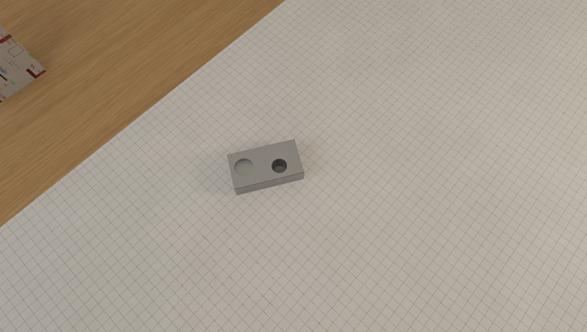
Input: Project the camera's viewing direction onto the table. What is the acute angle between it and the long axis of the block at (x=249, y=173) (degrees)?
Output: 74°.
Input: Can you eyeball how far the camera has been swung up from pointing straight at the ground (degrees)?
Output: 23°.
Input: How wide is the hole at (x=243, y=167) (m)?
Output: 0.023 meters.
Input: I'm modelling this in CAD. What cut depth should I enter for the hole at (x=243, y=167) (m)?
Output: 0.006 meters.
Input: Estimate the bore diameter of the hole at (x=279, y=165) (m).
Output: 0.019 meters.
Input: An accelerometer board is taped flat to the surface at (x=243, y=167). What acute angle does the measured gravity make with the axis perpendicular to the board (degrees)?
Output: 0°.
